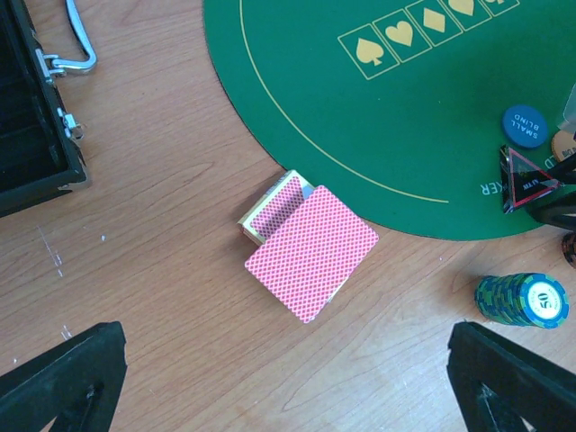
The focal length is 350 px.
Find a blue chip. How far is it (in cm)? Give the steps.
Pixel: (525, 125)
Opposite edges: (508, 109), (542, 143)
Apparent span = √((542 − 508)² + (143 − 109)²) = 48 px
Actual span ≈ 4.9 cm
Distance = focal length × actual span ÷ apparent span = 350 × 4.9 ÷ 48 = 35.7 cm
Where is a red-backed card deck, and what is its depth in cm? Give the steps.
Pixel: (310, 256)
Opposite edges: (274, 296), (352, 211)
Apparent span = √((352 − 274)² + (296 − 211)²) = 115 px
Actual span ≈ 8.9 cm
Distance = focal length × actual span ÷ apparent span = 350 × 8.9 ÷ 115 = 27.1 cm
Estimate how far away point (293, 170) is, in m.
0.295
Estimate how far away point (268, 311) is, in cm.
28.4
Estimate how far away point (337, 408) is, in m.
0.273
